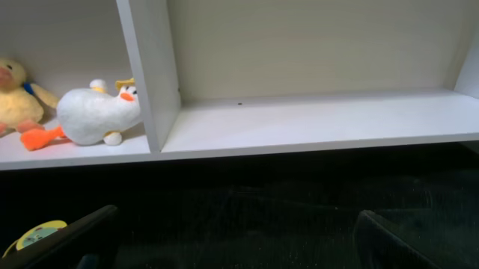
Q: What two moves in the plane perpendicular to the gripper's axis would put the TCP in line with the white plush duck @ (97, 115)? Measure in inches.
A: 7.3 in left, then 2.0 in down
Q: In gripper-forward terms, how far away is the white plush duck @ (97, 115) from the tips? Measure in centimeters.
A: Approximately 21.4 cm
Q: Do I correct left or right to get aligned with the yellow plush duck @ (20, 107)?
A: Left
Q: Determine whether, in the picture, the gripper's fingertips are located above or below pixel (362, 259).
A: Above
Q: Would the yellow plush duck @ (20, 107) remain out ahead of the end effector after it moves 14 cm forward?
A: Yes
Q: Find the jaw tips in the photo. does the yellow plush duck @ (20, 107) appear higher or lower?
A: Higher
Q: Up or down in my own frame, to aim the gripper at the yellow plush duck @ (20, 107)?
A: Down
